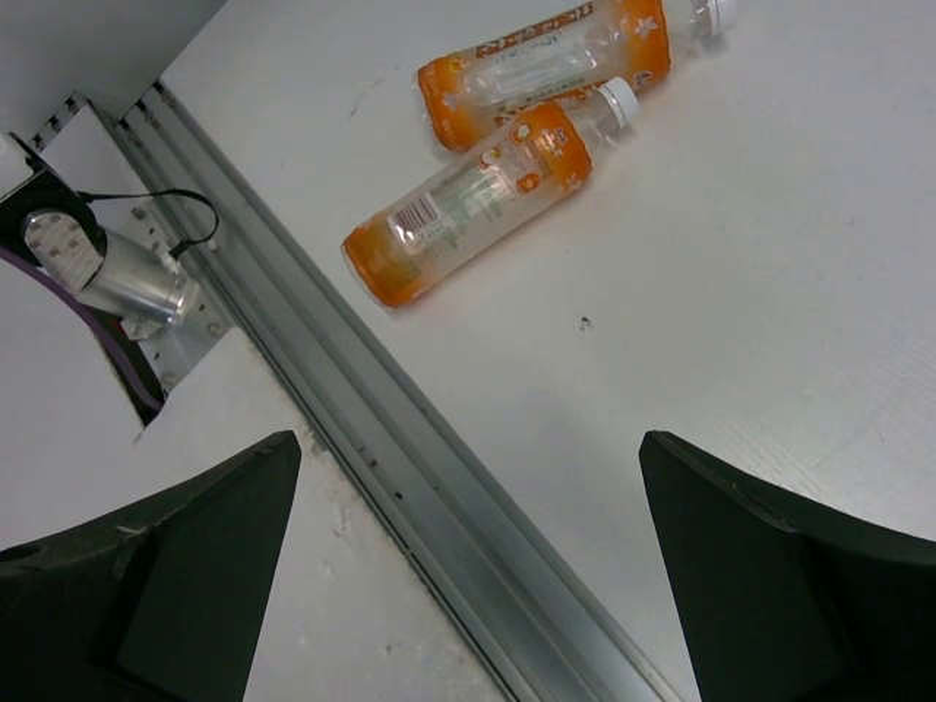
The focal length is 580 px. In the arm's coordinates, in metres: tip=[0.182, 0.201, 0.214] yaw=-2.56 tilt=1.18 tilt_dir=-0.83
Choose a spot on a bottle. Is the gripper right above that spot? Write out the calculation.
Bottle: pixel (537, 160)
Going straight down, the gripper lands at: (606, 497)
Offset right in the image ≈ -0.019 m
Offset up in the image ≈ 0.208 m
Image right, in the arm's axes = (cos(yaw), sin(yaw)) = (cos(-2.56), sin(-2.56)) = (-0.836, -0.549)
Image up, in the arm's axes = (-sin(yaw), cos(yaw)) = (0.549, -0.836)
Move = offset right * image right + offset up * image up = -0.019 * (-0.836, -0.549) + 0.208 * (0.549, -0.836) = (0.130, -0.163) m
New position = tip + move = (0.182, 0.201) + (0.130, -0.163) = (0.312, 0.038) m
Distance to move = sqrt(0.130^2 + (-0.163)^2) = 0.208 m
Lined up (within 0.02 m)? 0.208 >= 0.02, so no
